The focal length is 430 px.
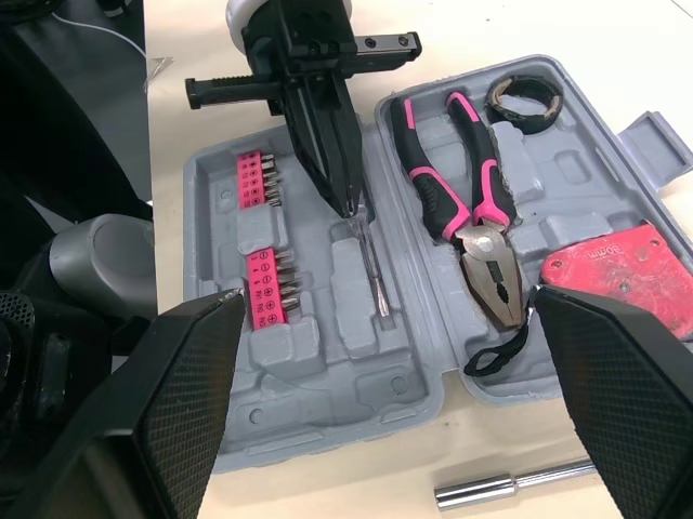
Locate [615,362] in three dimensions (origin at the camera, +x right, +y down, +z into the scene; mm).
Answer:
(45, 17, 71)

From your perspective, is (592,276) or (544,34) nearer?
(592,276)

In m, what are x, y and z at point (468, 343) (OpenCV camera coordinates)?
(0.055, 0.037, 0.195)

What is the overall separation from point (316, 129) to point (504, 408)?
0.159 metres

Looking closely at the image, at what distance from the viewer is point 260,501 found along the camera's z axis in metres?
0.194

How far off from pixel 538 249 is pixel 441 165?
0.076 metres

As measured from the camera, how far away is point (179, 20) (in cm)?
39.9

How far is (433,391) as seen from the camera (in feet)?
0.608

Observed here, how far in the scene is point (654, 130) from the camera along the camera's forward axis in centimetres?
21.0

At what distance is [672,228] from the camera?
19.7 centimetres

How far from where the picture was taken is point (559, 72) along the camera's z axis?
25.6cm

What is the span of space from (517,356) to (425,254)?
6.5 centimetres

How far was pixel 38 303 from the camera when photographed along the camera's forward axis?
0.918 ft

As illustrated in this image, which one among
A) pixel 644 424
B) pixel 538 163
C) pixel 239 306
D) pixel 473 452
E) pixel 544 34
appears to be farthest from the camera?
pixel 544 34

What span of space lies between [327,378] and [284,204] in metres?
0.108

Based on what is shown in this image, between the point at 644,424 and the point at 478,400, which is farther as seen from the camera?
the point at 478,400

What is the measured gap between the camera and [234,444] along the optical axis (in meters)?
0.198

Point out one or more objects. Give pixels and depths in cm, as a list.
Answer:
- thin bare metal shaft (370, 265): 22.2 cm
- pink bit strips (269, 285): 22.3 cm
- black tape roll (522, 100): 26.4 cm
- pink-and-black-handled pliers (434, 202): 22.2 cm
